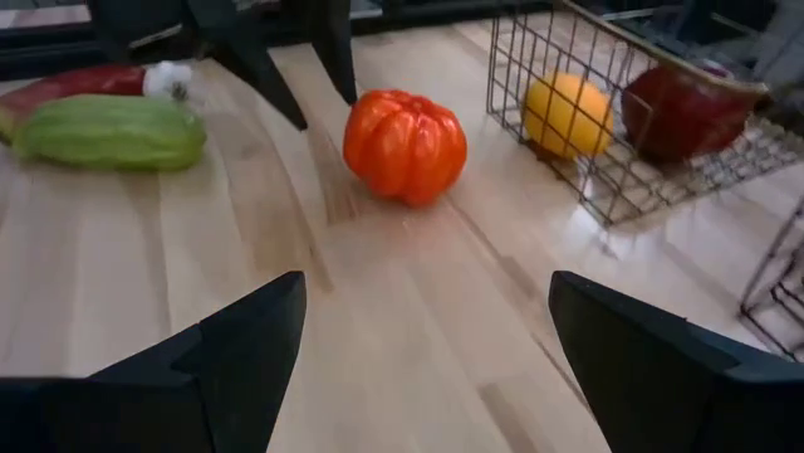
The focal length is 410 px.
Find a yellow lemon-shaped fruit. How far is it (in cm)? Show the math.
Location: (587, 137)
Edge pixels: (568, 73), (568, 157)
Apparent size = 157 - 73 = 84 px
Physical size ≈ 6.3 cm
Distance from the camera = focal length · physical size / apparent size = 410 · 6.3 / 84 = 30.8 cm
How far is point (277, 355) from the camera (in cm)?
8.6
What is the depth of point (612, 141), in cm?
35.3
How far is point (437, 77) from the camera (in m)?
0.421
